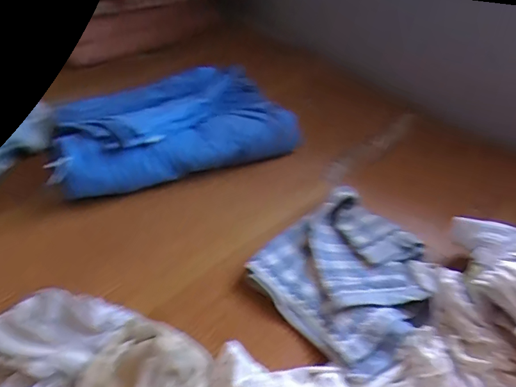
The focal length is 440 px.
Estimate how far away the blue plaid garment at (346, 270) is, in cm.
67.2
